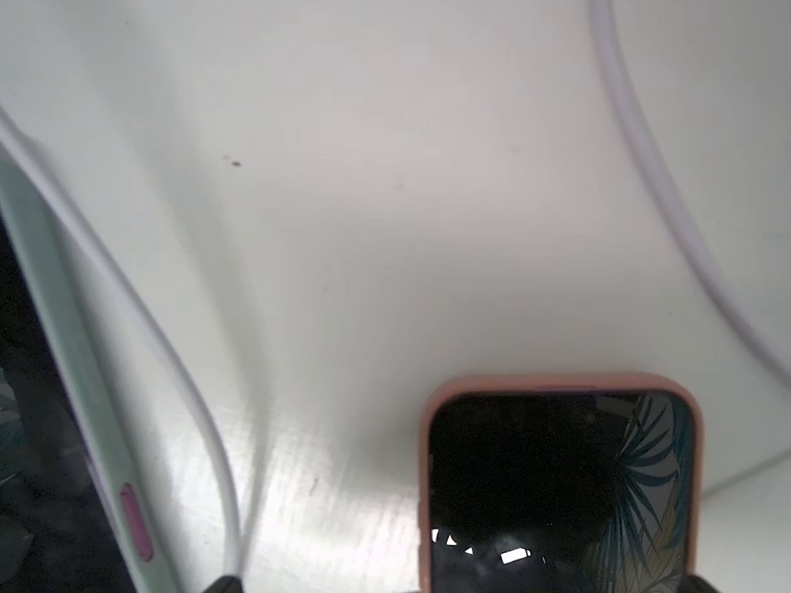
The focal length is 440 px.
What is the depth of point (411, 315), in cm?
12.3
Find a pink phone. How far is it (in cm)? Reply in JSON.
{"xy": [561, 539], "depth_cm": 12.2}
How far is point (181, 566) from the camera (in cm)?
12.9
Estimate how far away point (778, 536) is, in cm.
13.1
